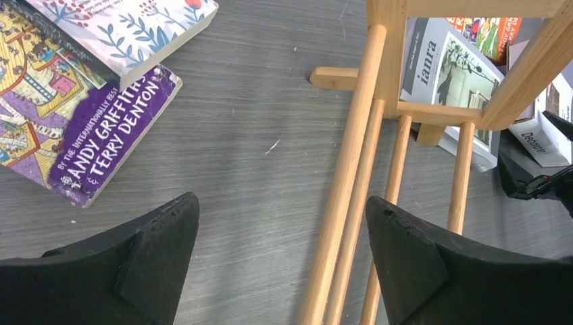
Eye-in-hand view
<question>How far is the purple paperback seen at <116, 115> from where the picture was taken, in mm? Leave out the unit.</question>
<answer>234</answer>
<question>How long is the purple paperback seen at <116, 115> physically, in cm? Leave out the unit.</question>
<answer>11.7</answer>
